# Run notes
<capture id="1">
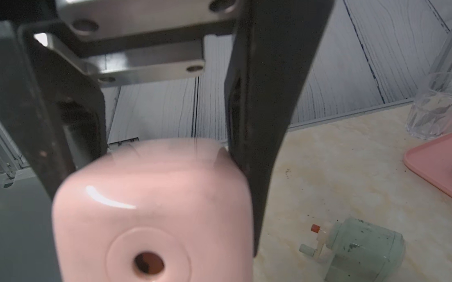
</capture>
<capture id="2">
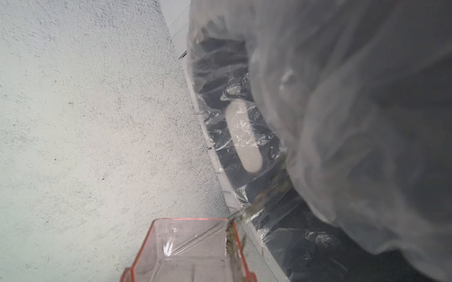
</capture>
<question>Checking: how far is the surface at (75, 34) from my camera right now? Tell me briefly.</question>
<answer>It's about 31.9 cm away.</answer>
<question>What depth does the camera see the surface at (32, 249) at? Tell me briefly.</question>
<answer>Its depth is about 44.1 cm.</answer>
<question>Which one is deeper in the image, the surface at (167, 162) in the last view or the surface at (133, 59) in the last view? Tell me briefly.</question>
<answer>Probably the surface at (167, 162) in the last view.</answer>
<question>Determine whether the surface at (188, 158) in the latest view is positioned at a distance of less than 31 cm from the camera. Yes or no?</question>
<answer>no</answer>
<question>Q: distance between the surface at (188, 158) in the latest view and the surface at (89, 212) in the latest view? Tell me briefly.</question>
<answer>Close to 28.2 cm.</answer>
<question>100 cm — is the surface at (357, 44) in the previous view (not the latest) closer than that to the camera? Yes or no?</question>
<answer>yes</answer>
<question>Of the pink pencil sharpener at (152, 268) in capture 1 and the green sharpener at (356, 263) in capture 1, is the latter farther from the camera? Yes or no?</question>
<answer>yes</answer>
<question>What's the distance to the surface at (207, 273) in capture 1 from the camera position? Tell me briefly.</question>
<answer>Looks like 6.5 cm.</answer>
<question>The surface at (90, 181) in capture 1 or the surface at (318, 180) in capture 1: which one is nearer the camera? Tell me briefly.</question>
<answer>Going with the surface at (90, 181) in capture 1.</answer>
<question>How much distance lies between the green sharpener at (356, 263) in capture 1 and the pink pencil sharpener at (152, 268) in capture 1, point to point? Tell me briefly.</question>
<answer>Somewhere around 32.3 cm.</answer>
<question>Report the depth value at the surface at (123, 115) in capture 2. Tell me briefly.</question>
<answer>Maybe 41.6 cm.</answer>
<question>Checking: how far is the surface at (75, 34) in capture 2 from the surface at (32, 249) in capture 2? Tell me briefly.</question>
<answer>Looks like 48.7 cm.</answer>
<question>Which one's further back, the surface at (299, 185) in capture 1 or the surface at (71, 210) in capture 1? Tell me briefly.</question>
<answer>The surface at (299, 185) in capture 1 sits farther back.</answer>
